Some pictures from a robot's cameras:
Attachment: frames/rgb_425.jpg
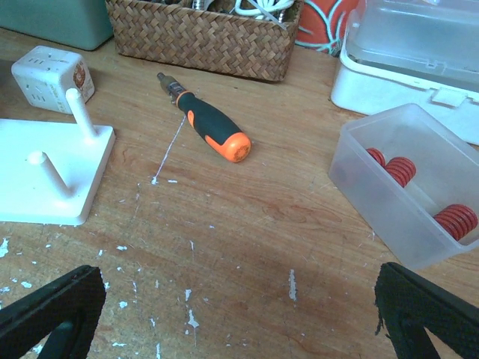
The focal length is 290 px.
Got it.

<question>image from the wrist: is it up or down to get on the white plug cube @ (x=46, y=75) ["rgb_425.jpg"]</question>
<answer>Up.</answer>
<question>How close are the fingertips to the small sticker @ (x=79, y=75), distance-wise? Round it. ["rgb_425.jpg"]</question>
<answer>35 cm.</answer>
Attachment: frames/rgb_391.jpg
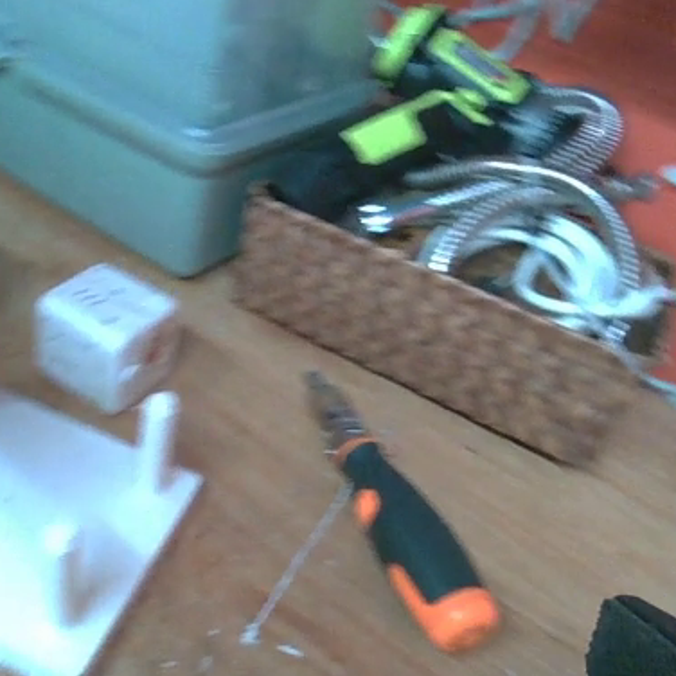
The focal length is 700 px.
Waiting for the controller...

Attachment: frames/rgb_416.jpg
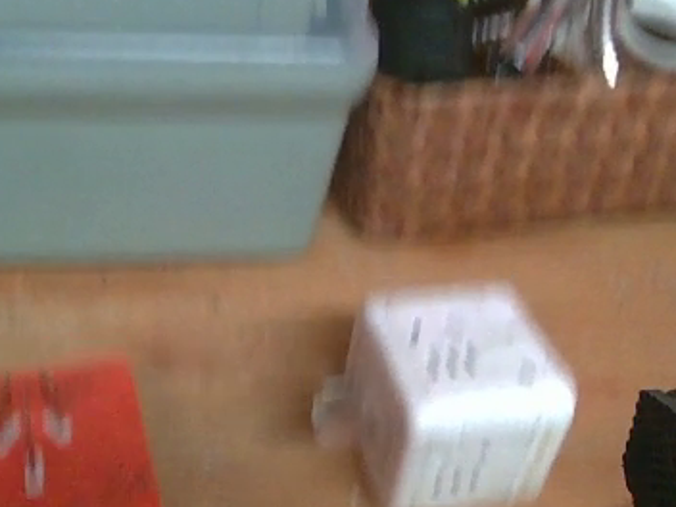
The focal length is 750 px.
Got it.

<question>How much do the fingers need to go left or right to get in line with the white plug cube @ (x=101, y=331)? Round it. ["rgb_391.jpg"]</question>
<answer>Left: 8 cm.</answer>
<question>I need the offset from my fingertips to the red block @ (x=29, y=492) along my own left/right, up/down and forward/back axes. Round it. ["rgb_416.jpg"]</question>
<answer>Left: 6 cm, down: 8 cm, forward: 6 cm.</answer>
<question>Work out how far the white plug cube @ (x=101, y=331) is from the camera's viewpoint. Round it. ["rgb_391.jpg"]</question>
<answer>36 cm.</answer>
